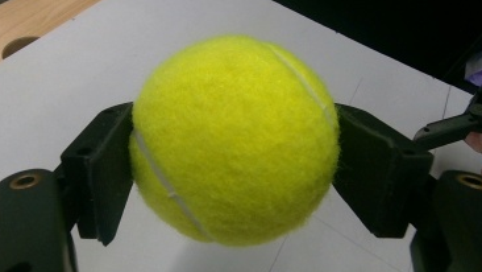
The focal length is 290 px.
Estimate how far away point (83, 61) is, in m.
0.281
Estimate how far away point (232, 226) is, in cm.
8.7
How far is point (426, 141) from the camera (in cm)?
20.1
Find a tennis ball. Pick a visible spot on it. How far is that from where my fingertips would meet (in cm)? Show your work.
Where the fingertips would meet: at (224, 135), depth ≈ 10.8 cm
Tennis ball: at (233, 143), depth ≈ 8.1 cm
Forward = object depth − fingertip depth = 8.1 − 10.8 = -2.7 cm
Right of the fingertips ≈ 0.2 cm
Down from the fingertips ≈ 0.3 cm
Distance = √(forward² + right² + down²) = √((-2.7)² + 0.2² + 0.3²) = 2.7 cm
